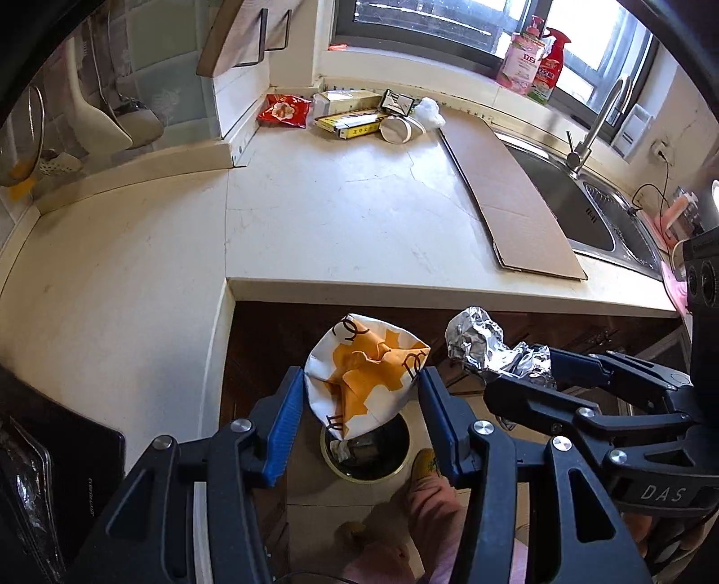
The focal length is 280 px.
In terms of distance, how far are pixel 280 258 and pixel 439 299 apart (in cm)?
16.4

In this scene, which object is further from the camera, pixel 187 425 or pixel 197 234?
pixel 197 234

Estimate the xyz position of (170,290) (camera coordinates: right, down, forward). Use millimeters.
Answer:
(-187, -12, 230)

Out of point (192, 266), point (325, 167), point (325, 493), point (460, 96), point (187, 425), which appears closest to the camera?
point (187, 425)

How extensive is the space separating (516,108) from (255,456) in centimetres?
86.2

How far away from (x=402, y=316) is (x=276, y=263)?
0.520 ft

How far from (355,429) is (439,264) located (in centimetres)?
20.6

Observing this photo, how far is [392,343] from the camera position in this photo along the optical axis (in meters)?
0.12

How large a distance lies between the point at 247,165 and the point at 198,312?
0.23 meters

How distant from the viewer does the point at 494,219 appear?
321 mm

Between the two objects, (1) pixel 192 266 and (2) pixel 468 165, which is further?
(2) pixel 468 165

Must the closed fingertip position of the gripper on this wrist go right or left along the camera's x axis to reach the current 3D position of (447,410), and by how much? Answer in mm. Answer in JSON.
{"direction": "right", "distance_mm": 29}

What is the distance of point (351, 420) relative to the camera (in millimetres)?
108

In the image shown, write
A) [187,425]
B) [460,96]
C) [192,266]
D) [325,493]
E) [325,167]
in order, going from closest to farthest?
[187,425]
[192,266]
[325,167]
[460,96]
[325,493]

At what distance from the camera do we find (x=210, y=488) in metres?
0.05

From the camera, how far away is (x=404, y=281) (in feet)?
0.85

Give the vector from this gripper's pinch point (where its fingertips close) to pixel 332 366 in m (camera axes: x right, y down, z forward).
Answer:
(-0.011, -0.007, -0.014)

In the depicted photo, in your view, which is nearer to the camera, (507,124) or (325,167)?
(325,167)

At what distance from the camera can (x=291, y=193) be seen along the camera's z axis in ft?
1.02

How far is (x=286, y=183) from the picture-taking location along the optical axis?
318 millimetres

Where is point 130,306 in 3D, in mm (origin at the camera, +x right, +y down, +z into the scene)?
(-235, 4, 216)

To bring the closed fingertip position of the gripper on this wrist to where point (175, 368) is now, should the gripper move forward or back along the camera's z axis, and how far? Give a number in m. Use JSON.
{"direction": "forward", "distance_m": 0.064}

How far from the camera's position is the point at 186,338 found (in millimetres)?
210

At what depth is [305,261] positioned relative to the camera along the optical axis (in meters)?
0.26

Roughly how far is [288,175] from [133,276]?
22.9cm

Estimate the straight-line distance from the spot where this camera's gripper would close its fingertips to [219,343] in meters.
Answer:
0.15

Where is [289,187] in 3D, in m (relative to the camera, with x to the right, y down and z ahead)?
(-0.087, -0.143, 0.316)
